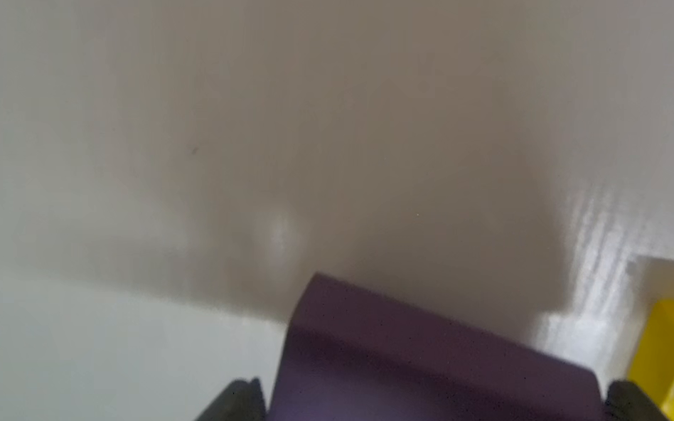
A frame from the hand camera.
Tell me if pixel x=215, y=358 is nearer to the camera than 6 cm. Write 1 for yes and 0 for no.

0

Camera-to-pixel x=662, y=181 range? In centimeters, please.

Around 8.7 cm.

From where this photo was taken, how far away is pixel x=107, y=363? In centimeters, please.

Around 13.5 cm.

what depth is pixel x=211, y=266 at
In centimeters, please.

Around 11.7 cm.

How far is pixel x=635, y=303 from where the picture was taken? In centimeters, please.

Around 10.1 cm.

How far is pixel x=397, y=3 from me, looking through this camera? In centimeters, please.

Around 8.2 cm.

